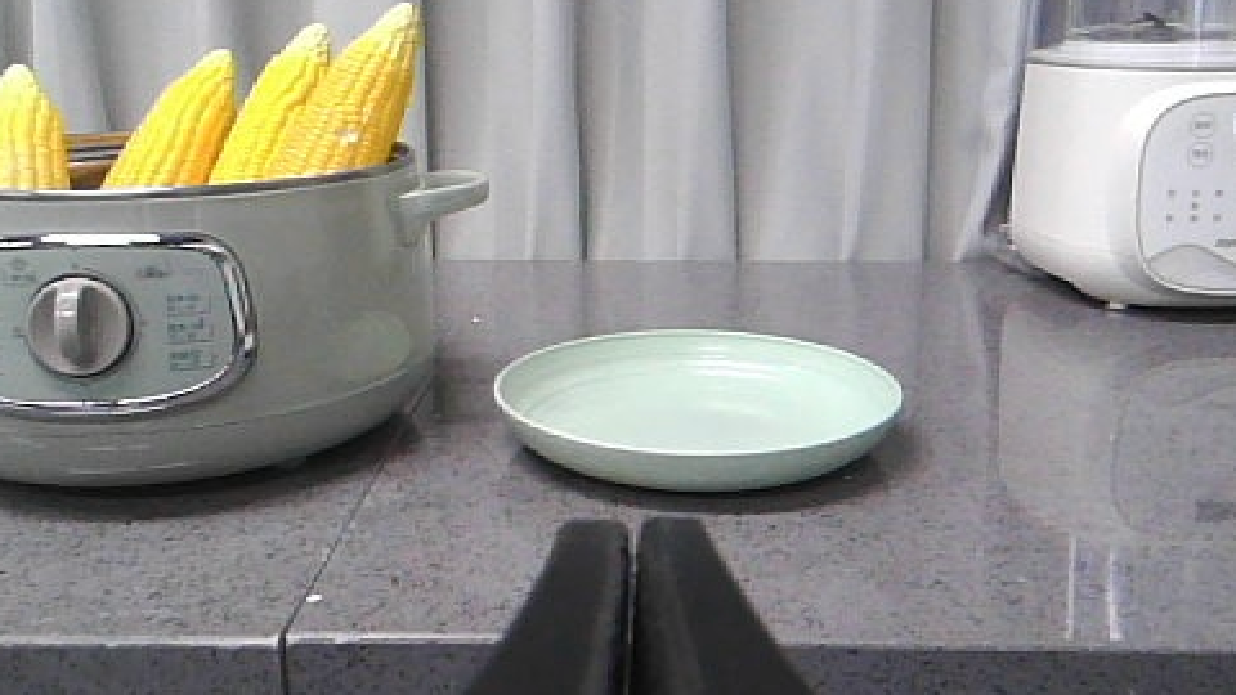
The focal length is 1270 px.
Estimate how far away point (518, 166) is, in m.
1.064
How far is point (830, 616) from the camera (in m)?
0.461
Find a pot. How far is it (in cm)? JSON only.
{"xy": [83, 335], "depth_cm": 50.4}
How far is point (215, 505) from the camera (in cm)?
55.5
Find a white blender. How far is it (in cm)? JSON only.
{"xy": [1188, 153], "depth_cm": 83.4}
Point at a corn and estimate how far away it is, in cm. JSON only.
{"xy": [21, 153], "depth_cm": 62.5}
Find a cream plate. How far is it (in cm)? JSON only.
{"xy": [655, 410], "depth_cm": 65.8}
